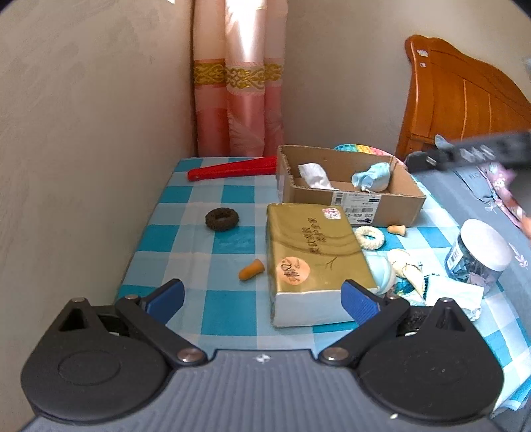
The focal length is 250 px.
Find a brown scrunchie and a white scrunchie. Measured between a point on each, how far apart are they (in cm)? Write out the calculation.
Brown scrunchie: at (221, 219), depth ≈ 35.6 cm
White scrunchie: at (368, 237), depth ≈ 34.0 cm
Difference in the image plane ≈ 21.7 cm
Depth difference = 35.6 - 34.0 = 1.6 cm
Straight-line distance = √(difference in the image plane² + depth difference²) = √(21.7² + 1.6²) = 21.8 cm
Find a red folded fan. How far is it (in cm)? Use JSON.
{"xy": [231, 167], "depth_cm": 46.8}
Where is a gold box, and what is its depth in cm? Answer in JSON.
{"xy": [311, 245], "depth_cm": 23.9}
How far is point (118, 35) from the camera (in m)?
0.188
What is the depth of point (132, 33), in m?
0.216
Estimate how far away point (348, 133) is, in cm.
117.7
